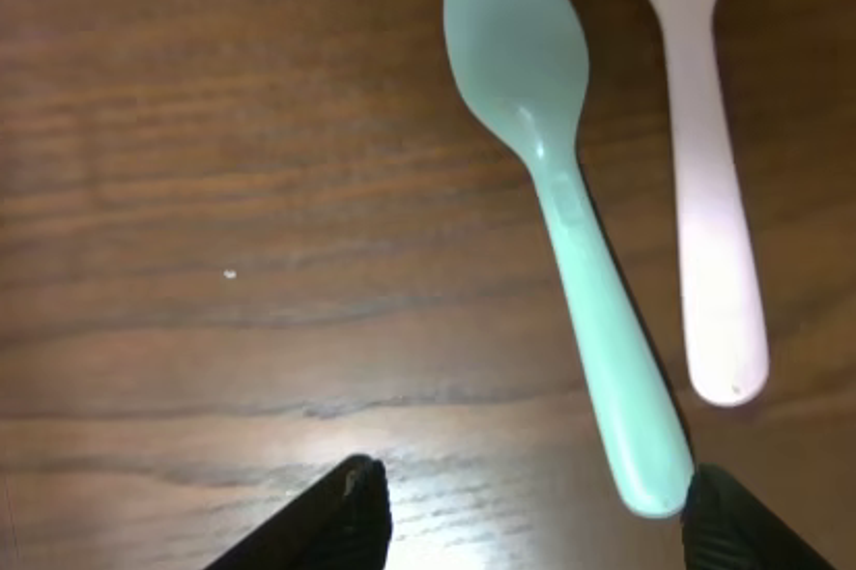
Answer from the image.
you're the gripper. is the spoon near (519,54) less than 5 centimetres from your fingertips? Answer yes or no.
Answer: no
